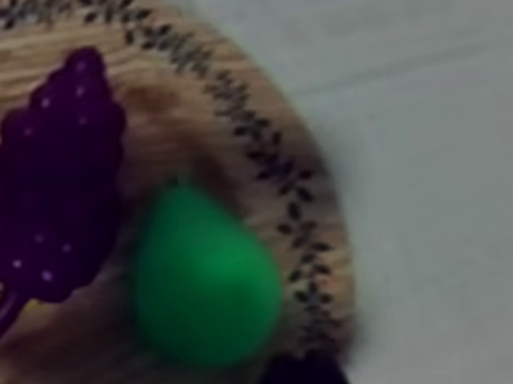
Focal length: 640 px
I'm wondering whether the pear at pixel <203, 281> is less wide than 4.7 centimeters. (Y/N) N
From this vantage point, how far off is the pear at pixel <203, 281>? 0.235 meters
